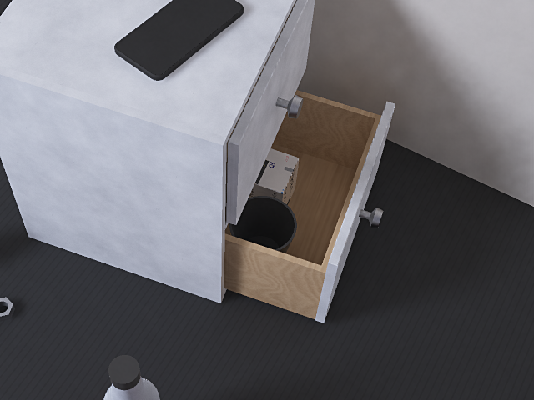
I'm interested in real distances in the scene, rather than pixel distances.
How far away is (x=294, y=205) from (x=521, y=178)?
326 millimetres

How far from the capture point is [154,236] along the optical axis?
1046 millimetres

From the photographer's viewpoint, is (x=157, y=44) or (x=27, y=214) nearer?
(x=157, y=44)

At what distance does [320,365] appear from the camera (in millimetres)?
1092

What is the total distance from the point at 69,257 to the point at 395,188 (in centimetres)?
47.3

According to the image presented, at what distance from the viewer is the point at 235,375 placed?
1079 mm

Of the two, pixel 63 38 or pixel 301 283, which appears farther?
pixel 301 283

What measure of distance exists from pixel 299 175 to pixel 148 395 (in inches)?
18.01

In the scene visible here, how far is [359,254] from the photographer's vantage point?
3.889ft

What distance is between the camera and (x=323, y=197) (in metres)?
1.218

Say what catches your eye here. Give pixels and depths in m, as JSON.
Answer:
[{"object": "cup", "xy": [266, 223], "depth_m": 1.154}]

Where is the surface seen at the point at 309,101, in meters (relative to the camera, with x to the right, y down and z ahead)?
(0.057, -0.134, 1.162)

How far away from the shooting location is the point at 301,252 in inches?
45.96

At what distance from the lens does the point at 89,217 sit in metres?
1.064

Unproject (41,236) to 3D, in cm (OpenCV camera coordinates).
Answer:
(-30.6, 4.9, 115.9)

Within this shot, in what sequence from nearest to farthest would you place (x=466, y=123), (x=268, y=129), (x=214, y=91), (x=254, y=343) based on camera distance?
1. (x=214, y=91)
2. (x=268, y=129)
3. (x=254, y=343)
4. (x=466, y=123)

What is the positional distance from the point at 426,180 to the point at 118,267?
18.32 inches

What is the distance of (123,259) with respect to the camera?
1.128 meters
